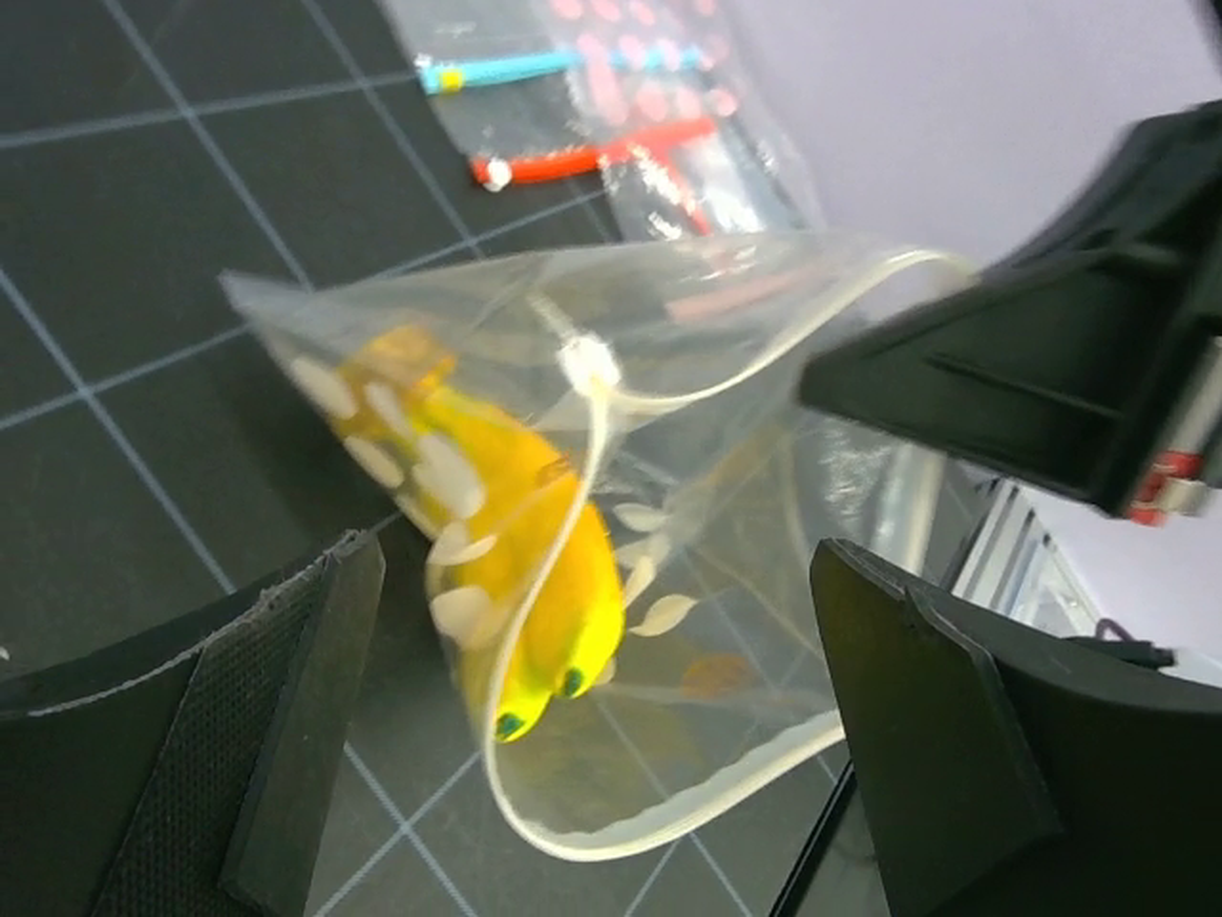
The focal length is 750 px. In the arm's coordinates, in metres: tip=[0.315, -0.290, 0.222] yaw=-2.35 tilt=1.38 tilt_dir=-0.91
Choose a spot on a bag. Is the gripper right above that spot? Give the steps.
Bag: at (579, 415)
Where the gripper would land: (312, 698)
Offset right in the image ≈ 0.017 m
Offset up in the image ≈ 0.054 m
Image right, in the arm's axes = (cos(yaw), sin(yaw)) = (cos(-2.35), sin(-2.35)) = (-0.703, -0.711)
Image up, in the arm's axes = (-sin(yaw), cos(yaw)) = (0.711, -0.703)
Move = offset right * image right + offset up * image up = 0.017 * (-0.703, -0.711) + 0.054 * (0.711, -0.703) = (0.026, -0.050) m
Goal = tip + move = (0.315, -0.290) + (0.026, -0.050) = (0.341, -0.340) m
Length of the move = sqrt(0.026^2 + (-0.050)^2) = 0.056 m
Lined up (within 0.02 m)? 0.056 >= 0.02, so no
